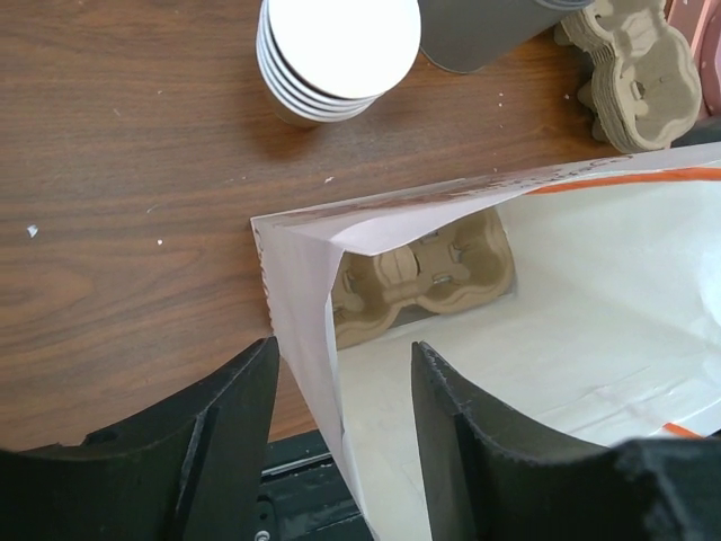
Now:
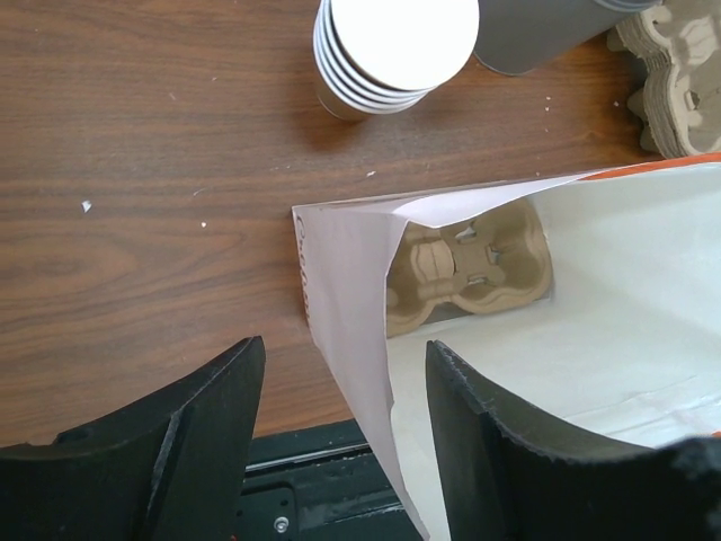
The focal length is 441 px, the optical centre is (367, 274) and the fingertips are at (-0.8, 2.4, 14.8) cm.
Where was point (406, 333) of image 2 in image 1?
[372, 338]
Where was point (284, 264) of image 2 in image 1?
[246, 276]
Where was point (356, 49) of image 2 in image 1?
[299, 62]
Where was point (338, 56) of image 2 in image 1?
[283, 70]
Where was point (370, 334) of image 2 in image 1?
[322, 351]
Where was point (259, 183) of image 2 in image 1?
[215, 196]
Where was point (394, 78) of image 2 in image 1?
[340, 88]
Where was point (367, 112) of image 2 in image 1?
[318, 120]
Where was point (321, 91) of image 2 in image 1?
[271, 101]
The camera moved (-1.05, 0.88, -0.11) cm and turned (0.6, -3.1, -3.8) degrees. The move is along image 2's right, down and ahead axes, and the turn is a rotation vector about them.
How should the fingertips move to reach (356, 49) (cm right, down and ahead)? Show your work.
Same point in image 1: (299, 62)
Lens distortion: small
Corrected for the turn = (299, 62) rotated by (-0.6, 3.1, 3.8) degrees = (337, 66)
Parallax in x = 337 − 356 = -19 px
Pixels from centre = 337 − 367 = -30 px
Depth = (focal length × move right − pixels from centre × move ahead) ÷ parallax = (441 × (-1.05) − (-30) × (-0.11)) ÷ (-19) = (-463.05 − 3.3) ÷ (-19) = -466.35 ÷ (-19) = 24.5 cm
Right of the camera = (x − centre x) × depth ÷ focal length = (356 − 367) × 24.5 ÷ 441 = -0.6 cm
Down from the camera = (y − centre y) × depth ÷ focal length = (49 − 274) × 24.5 ÷ 441 = -12.5 cm
Offset = (right, down, depth) − fingertips = (-0.6, -12.5, 24.5) − (-0.8, 2.4, 14.8) = (0.2, -14.9, 9.7) cm
Between the fingers? no
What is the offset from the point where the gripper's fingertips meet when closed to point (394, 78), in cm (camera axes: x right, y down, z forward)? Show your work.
Same point in image 1: (340, 88)
Lens distortion: small
Corrected for the turn = (340, 88) rotated by (-0.6, 3.1, 3.8) degrees = (376, 93)
Parallax in x = 376 − 394 = -18 px
Pixels from centre = 376 − 367 = 9 px
Depth = (focal length × move right − pixels from centre × move ahead) ÷ parallax = (441 × (-1.05) − 9 × (-0.11)) ÷ (-18) = (-463.05 − (-0.99)) ÷ (-18) = -462.06 ÷ (-18) = 25.7 cm
Right of the camera = (x − centre x) × depth ÷ focal length = (394 − 367) × 25.7 ÷ 441 = 1.6 cm
Down from the camera = (y − centre y) × depth ÷ focal length = (78 − 274) × 25.7 ÷ 441 = -11.4 cm
Offset = (right, down, depth) − fingertips = (1.6, -11.4, 25.7) − (-0.8, 2.4, 14.8) = (2.4, -13.8, 10.9) cm
Between the fingers? no
